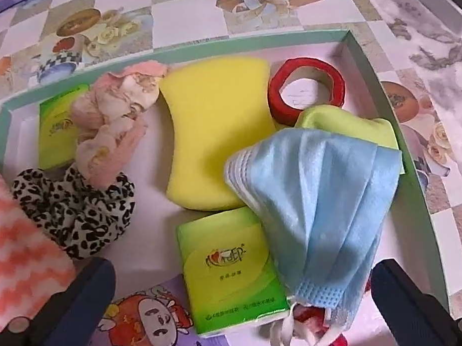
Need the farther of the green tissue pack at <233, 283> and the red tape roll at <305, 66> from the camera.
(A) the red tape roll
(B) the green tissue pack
(A)
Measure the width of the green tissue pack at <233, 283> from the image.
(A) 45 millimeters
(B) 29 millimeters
(A)
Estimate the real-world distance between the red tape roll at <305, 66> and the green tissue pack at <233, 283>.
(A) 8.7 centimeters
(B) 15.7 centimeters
(B)
